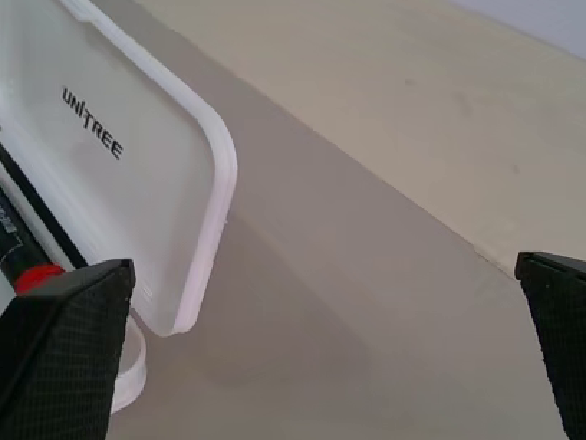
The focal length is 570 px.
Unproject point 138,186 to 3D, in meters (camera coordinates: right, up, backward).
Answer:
(-0.052, 0.011, -0.189)

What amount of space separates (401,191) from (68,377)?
278 millimetres

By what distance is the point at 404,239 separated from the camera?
294 mm

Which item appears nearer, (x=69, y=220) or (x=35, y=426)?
(x=35, y=426)

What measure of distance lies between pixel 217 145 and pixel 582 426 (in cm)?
10.5

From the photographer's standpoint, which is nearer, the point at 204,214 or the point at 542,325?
the point at 542,325

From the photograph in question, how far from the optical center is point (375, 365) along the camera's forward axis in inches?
8.56

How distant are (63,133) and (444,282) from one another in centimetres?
18.2

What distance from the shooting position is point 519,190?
351 mm

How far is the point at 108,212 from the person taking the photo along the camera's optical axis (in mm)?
212

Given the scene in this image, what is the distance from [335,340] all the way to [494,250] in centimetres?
11.6

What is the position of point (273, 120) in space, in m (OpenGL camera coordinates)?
(-0.013, 0.066, -0.382)

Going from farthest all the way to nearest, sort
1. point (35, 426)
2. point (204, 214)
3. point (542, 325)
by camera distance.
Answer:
point (204, 214) > point (542, 325) > point (35, 426)

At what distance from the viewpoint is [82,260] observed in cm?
21.7

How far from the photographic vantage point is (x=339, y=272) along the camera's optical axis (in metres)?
0.265

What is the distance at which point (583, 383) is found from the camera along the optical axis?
0.081m

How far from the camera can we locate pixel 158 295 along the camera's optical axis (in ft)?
0.614

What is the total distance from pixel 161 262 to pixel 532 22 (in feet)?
1.856

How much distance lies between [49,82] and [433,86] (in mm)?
326

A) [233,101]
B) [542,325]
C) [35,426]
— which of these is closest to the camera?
[35,426]

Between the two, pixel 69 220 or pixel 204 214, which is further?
pixel 69 220

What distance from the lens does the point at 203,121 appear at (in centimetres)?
15.2

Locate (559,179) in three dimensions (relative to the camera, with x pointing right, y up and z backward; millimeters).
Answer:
(173, 26, -371)
